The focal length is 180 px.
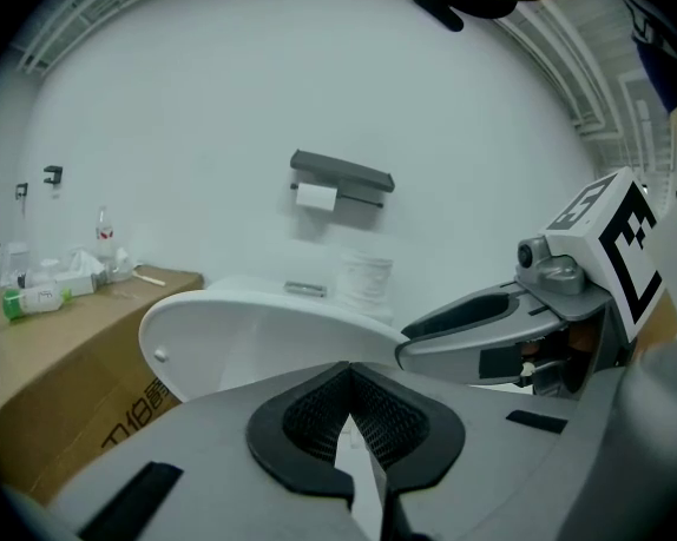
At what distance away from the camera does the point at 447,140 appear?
1.622ft

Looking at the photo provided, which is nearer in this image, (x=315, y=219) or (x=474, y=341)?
(x=474, y=341)

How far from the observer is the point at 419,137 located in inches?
19.13

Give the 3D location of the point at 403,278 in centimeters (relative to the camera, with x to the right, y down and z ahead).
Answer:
(23.1, 2.9, 60.6)

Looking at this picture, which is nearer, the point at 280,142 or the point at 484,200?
the point at 280,142

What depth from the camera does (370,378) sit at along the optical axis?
0.270ft

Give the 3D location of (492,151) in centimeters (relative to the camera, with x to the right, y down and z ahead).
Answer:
(62.7, -50.1, 51.3)

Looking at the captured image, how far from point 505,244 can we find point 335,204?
2.554 feet

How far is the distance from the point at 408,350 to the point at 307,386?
0.068 metres

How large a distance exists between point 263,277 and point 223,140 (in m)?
0.468

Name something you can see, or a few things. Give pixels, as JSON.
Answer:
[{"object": "lid", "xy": [258, 335]}]

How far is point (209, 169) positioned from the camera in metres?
0.461

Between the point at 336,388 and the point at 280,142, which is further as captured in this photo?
the point at 280,142

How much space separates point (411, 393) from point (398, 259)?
1.840 ft

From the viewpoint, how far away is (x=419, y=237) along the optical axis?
1.907ft

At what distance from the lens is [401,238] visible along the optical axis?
576mm

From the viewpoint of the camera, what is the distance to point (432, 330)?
134 mm

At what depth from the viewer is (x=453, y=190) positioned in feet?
1.797
